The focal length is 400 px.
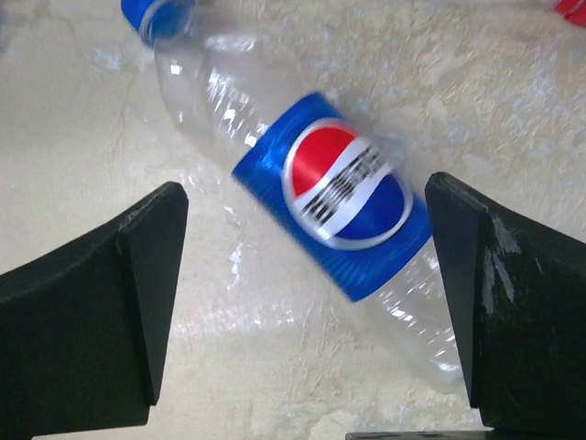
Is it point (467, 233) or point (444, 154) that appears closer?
point (467, 233)

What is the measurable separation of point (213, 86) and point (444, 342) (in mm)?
189

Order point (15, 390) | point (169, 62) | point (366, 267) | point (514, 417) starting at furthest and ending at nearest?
1. point (169, 62)
2. point (366, 267)
3. point (514, 417)
4. point (15, 390)

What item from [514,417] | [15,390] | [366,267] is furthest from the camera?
[366,267]

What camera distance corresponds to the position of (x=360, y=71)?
8.15 inches

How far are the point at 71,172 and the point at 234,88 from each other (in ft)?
0.362

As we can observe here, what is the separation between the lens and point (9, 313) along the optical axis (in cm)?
6.3

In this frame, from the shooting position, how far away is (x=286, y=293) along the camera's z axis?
0.743 feet

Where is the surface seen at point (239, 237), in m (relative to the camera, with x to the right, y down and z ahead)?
(-0.030, 0.010, 0.227)

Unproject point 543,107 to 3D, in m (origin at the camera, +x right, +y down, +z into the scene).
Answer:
(0.126, -0.056, 0.196)

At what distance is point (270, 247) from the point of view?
0.738 ft

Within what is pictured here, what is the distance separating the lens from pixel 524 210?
0.664 ft

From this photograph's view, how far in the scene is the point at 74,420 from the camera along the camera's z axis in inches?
3.16

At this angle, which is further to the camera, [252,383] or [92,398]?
[252,383]

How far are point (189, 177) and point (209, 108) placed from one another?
0.040 metres

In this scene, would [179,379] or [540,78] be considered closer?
[540,78]

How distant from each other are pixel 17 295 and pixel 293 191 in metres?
0.117

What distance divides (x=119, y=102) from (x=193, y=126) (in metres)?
0.046

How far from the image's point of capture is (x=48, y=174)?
240 millimetres

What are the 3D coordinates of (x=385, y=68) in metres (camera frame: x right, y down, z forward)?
(0.048, -0.078, 0.205)

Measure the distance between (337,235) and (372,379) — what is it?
104 mm

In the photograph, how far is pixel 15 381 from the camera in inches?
2.53

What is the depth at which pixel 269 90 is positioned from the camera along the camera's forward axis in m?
0.215
